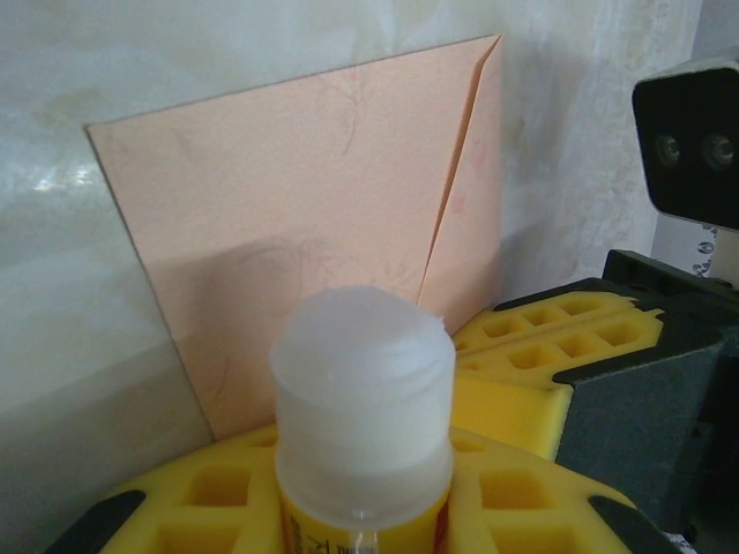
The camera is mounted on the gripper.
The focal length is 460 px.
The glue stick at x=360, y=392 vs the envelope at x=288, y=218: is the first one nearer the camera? yes
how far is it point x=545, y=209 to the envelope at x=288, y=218 About 0.141 meters.
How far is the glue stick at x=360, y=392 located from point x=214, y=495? Best guess: 0.042 meters.
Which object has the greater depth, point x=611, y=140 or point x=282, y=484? point x=611, y=140
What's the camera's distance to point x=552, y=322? That's 0.131 meters.
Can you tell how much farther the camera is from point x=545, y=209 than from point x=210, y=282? Estimated 0.116 meters.
